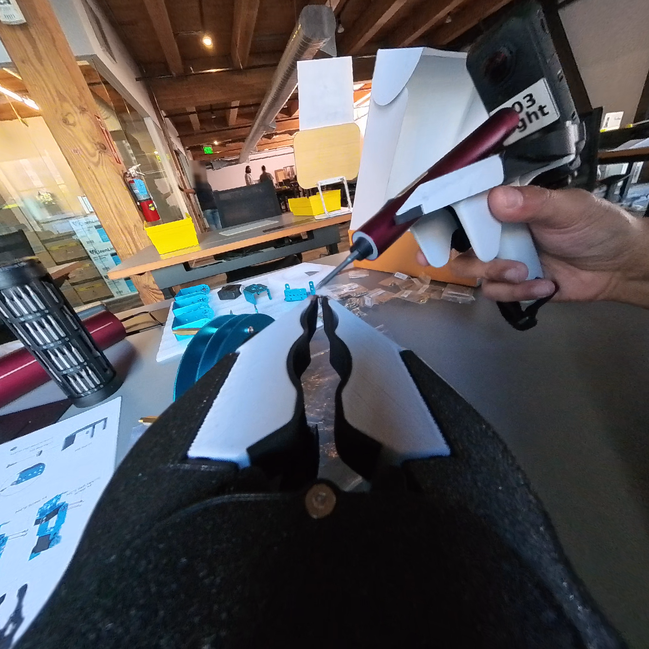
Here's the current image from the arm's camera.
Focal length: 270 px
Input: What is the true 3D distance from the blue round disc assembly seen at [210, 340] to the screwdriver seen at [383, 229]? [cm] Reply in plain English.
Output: The distance from the blue round disc assembly seen at [210, 340] to the screwdriver seen at [383, 229] is 13.1 cm.
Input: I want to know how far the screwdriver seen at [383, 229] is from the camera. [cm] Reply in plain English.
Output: Looking through the camera, the screwdriver seen at [383, 229] is about 15.2 cm away.
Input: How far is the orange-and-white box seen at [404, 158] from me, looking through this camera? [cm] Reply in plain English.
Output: From the look of it, the orange-and-white box seen at [404, 158] is 51.1 cm from the camera.
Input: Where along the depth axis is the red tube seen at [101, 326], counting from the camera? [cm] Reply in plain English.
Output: Along the camera's viewing axis, the red tube seen at [101, 326] is 46.7 cm out.
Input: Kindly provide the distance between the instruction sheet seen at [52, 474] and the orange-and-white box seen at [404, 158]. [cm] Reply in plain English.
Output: The real-world distance between the instruction sheet seen at [52, 474] and the orange-and-white box seen at [404, 158] is approximately 66.1 cm.
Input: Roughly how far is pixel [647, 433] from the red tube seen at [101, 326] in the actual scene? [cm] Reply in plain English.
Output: Taking depth into account, pixel [647, 433] and the red tube seen at [101, 326] are 67.4 cm apart.
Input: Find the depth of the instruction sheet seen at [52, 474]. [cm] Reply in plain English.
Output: Measured from the camera, the instruction sheet seen at [52, 474] is 25.9 cm away.
